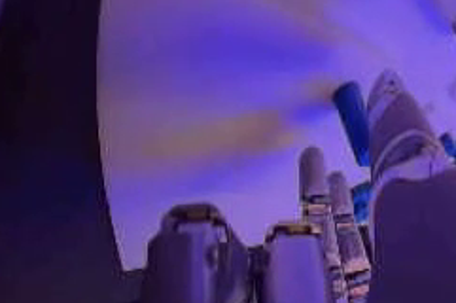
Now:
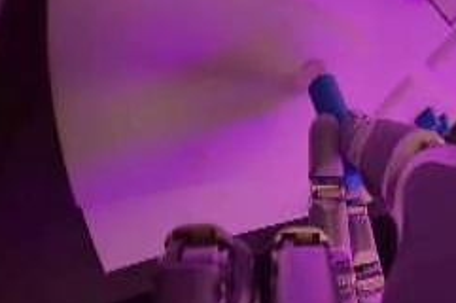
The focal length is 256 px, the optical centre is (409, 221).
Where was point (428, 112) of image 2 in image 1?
[447, 136]
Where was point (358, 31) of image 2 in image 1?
[391, 58]
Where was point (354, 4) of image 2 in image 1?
[390, 34]
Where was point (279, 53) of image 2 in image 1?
[318, 74]
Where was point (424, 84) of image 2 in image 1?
[445, 110]
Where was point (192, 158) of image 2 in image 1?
[225, 165]
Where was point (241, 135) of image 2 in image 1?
[274, 148]
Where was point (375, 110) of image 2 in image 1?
hidden
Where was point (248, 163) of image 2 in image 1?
[277, 176]
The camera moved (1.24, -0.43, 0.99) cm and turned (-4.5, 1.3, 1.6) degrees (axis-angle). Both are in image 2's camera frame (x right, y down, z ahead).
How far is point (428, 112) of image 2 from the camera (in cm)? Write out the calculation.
In image 1: (447, 136)
Lens distortion: too large to triangulate
Depth by eye ≈ 25.4 cm
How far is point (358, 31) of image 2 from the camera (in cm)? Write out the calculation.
In image 1: (391, 58)
Lens distortion: too large to triangulate
Depth by eye ≈ 13.2 cm
